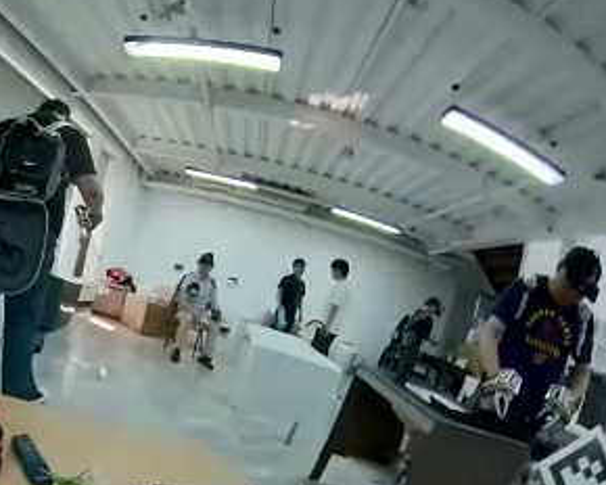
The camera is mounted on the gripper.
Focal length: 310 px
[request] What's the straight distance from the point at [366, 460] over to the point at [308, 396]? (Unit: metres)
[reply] about 0.81 metres
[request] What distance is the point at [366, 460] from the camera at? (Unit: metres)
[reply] about 1.69 metres
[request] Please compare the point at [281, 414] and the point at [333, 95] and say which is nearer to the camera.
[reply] the point at [281, 414]
